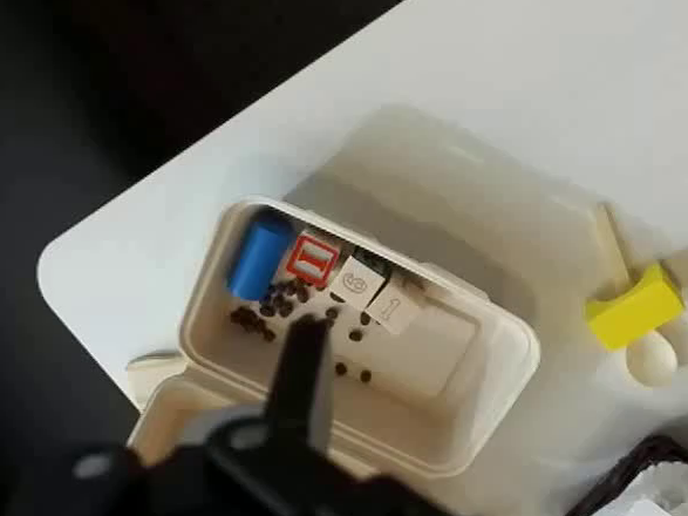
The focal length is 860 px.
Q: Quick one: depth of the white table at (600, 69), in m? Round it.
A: 0.54m.
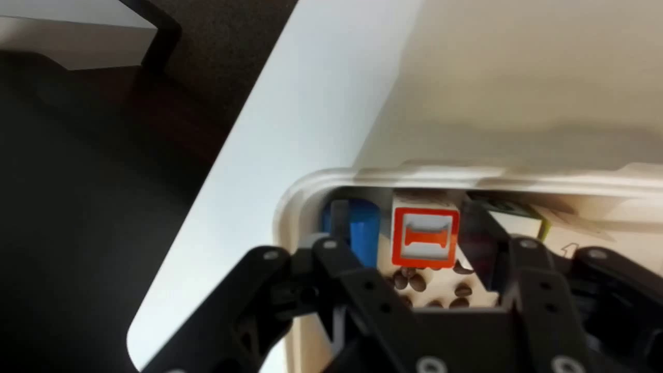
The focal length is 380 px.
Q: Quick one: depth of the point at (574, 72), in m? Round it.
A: 0.18m.
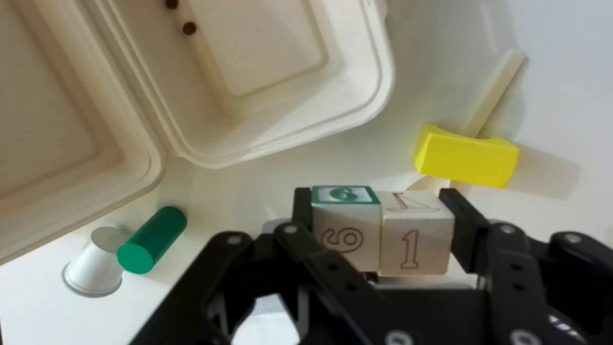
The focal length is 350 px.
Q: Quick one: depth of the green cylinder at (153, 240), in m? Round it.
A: 0.28m.
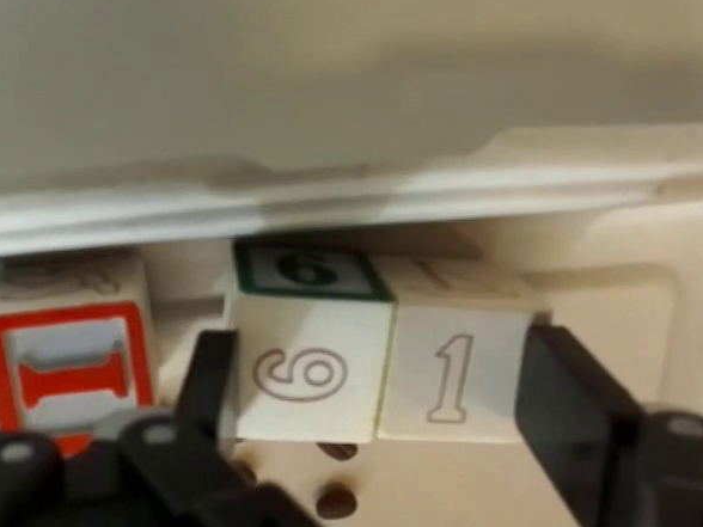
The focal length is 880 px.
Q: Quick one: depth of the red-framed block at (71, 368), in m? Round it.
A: 0.15m.
